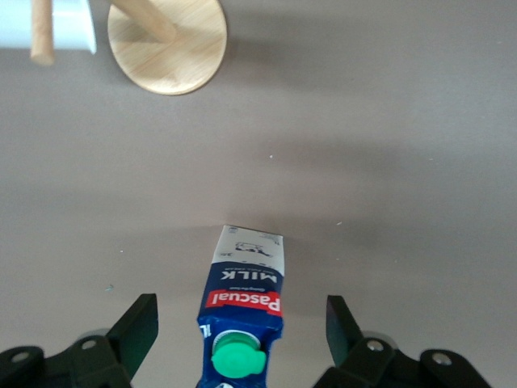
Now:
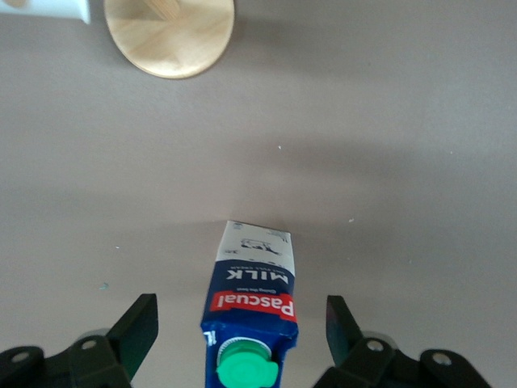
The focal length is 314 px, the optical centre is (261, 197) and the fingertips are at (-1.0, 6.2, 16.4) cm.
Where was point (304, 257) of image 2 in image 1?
[294, 258]
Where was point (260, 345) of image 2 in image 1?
[250, 337]
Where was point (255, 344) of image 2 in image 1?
[245, 336]
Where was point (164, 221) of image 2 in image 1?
[164, 226]
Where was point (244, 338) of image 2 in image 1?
[235, 330]
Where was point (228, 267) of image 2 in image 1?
[222, 269]
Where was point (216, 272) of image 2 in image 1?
[211, 273]
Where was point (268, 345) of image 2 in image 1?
[257, 337]
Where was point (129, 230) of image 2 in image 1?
[131, 235]
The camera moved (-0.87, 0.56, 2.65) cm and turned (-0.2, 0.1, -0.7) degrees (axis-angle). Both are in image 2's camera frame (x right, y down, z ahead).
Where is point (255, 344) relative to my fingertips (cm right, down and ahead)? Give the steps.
Same point in image 1: (245, 336)
Lens distortion: small
Corrected for the turn = (245, 336) rotated by (0.2, -0.1, 0.7) degrees = (243, 334)
Shift in x = 243 - 255 = -12 px
Pixels from centre = 243 - 261 = -18 px
Depth = (focal length * move right - pixels from centre * move ahead) / shift = (314 * (-0.87) - (-18) * 2.65) / (-12) = (-273.18 - (-47.7)) / (-12) = -225.48 / (-12) = 18.8 cm
Right of the camera = (x - centre x) * depth / focal length = (255 - 261) * 18.8 / 314 = -0.4 cm
Down from the camera = (y - centre y) * depth / focal length = (344 - 197) * 18.8 / 314 = 8.8 cm
Offset = (right, down, depth) - fingertips = (-0.4, 8.8, 18.8) - (-1.0, 6.2, 16.4) = (0.6, 2.6, 2.4) cm
Would closing now pinch that exact spot? no
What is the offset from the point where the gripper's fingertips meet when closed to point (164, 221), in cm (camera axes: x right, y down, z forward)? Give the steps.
Same point in image 1: (164, 226)
Lens distortion: small
Corrected for the turn = (164, 226) rotated by (0.2, -0.1, 0.7) degrees = (163, 224)
Shift in y = 224 - 221 = 3 px, too small to triangulate
Depth by eye: about 36.7 cm
Right of the camera = (x - centre x) * depth / focal length = (164 - 261) * 36.7 / 314 = -11.3 cm
Down from the camera = (y - centre y) * depth / focal length = (221 - 197) * 36.7 / 314 = 2.8 cm
Offset = (right, down, depth) - fingertips = (-11.3, 2.8, 36.7) - (-1.0, 6.2, 16.4) = (-10.3, -3.4, 20.3) cm
Would closing now pinch that exact spot? no
